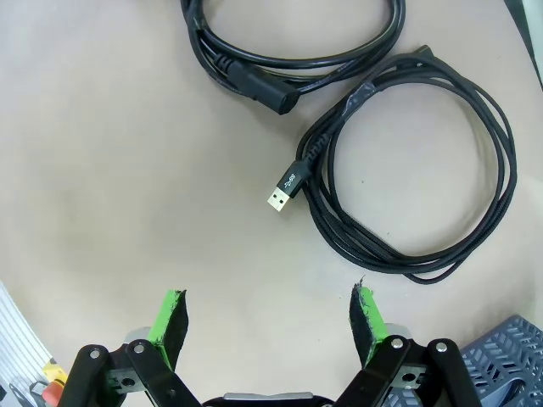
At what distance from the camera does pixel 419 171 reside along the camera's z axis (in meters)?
0.213

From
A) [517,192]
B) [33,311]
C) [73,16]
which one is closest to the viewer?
[73,16]

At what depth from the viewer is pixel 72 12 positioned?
0.183m

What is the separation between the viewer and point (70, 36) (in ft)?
0.618

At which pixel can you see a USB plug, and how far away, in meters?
[284,189], 0.197 meters

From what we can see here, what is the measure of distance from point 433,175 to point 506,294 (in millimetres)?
162

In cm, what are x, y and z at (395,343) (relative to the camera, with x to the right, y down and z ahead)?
(4.4, 4.7, 9.5)

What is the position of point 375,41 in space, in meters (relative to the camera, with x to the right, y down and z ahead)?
(0.072, -0.117, 0.181)

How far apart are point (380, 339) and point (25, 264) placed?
32.1 centimetres

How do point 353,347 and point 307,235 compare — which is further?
point 353,347

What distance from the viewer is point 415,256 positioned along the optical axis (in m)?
0.229

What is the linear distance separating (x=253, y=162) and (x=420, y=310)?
19.3 cm

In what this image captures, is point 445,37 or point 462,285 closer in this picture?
point 445,37

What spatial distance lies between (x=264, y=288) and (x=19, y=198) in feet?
0.804

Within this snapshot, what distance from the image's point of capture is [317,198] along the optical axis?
0.666 ft

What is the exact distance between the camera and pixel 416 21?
0.186m

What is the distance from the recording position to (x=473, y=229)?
0.732 ft

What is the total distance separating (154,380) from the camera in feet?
0.262
